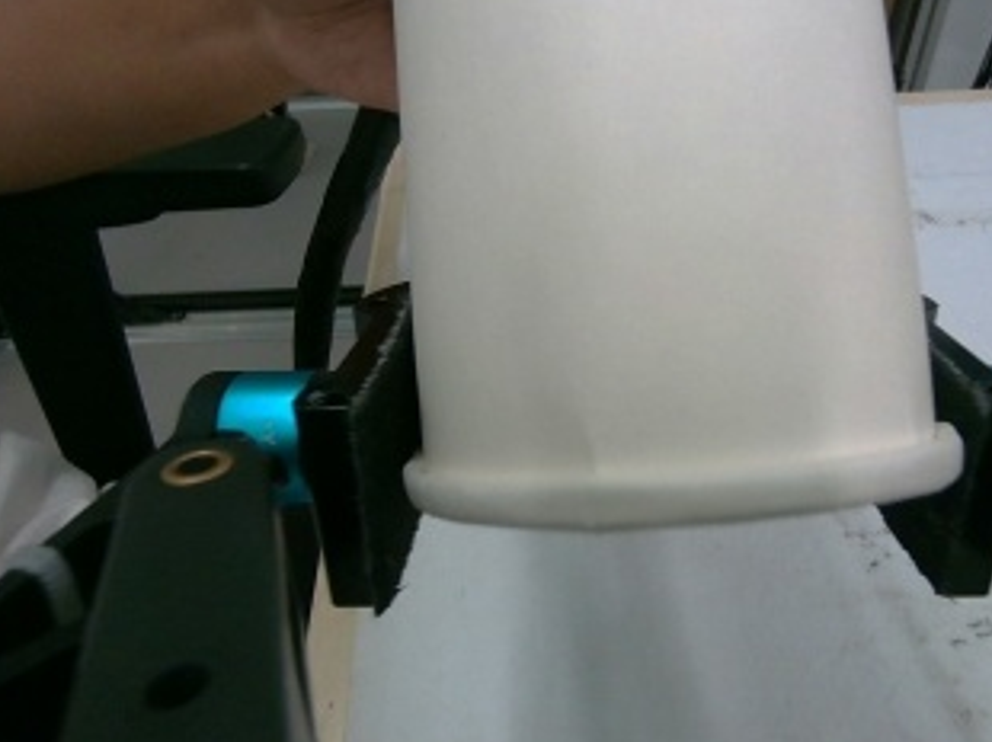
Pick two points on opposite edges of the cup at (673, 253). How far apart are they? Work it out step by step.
Physical size ≈ 5.9 cm
Opposite edges: (413, 259), (912, 248)
Apparent size = √((912 - 413)² + (259 - 248)²) = 499 px
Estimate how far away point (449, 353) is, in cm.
8.2
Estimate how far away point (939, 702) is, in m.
0.165
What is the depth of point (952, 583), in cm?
8.9
